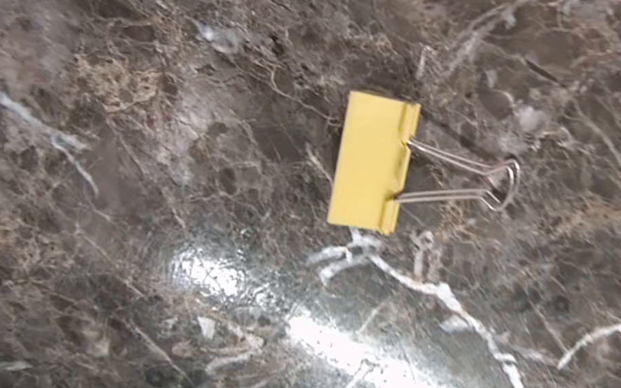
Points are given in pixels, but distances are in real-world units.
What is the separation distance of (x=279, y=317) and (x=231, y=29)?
119 mm

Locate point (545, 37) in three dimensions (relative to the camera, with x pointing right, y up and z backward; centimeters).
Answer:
(9.7, 6.1, -17.3)

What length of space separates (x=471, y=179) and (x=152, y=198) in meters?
0.135

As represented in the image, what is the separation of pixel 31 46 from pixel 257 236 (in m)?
0.108

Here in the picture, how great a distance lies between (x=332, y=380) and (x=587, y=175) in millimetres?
150

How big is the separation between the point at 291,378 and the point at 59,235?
0.115m

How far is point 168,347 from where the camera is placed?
22.9 centimetres

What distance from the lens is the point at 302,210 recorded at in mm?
205

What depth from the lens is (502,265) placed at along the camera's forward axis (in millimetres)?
202

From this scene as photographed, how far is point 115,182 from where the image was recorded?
0.210 meters

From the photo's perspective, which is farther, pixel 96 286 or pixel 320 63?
pixel 96 286

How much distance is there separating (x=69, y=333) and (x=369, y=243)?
0.136 meters

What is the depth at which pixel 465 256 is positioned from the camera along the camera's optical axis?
202 millimetres

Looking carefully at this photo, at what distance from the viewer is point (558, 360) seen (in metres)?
0.212

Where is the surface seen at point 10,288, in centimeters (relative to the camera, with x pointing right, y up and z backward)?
(-12.2, -3.7, -22.8)

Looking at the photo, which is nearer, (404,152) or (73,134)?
(404,152)

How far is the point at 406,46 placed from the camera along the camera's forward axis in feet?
0.594

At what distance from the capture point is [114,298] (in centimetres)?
22.5

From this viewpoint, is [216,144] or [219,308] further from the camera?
[219,308]

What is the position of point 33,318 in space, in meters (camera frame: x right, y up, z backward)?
(-0.115, -0.050, -0.232)

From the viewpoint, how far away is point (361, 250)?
0.678 ft
